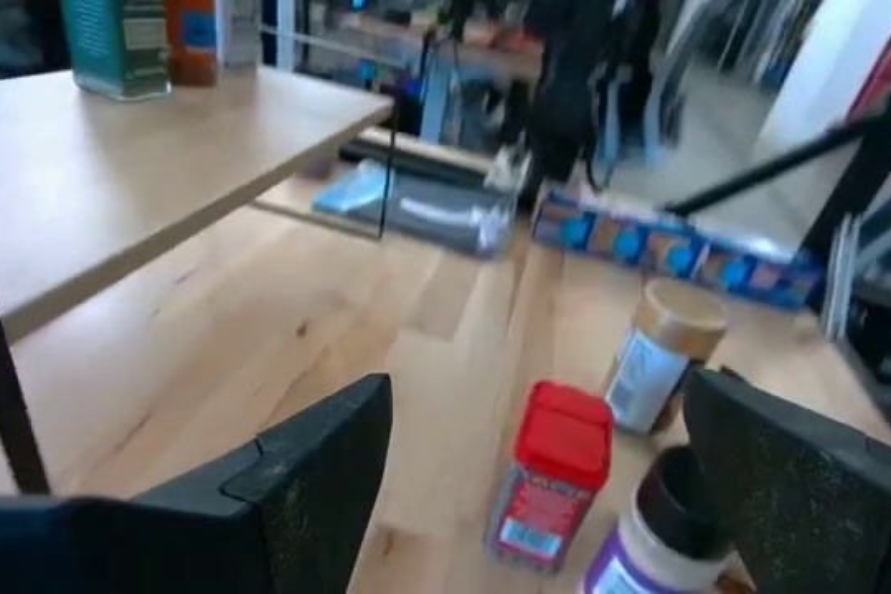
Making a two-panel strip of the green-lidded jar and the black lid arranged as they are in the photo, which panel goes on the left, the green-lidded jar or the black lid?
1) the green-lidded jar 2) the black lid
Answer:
1
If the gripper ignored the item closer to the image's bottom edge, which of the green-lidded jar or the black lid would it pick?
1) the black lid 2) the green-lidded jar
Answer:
2
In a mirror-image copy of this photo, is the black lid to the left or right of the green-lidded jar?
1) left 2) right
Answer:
1
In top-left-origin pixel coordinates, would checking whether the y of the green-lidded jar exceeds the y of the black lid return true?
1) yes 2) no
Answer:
2
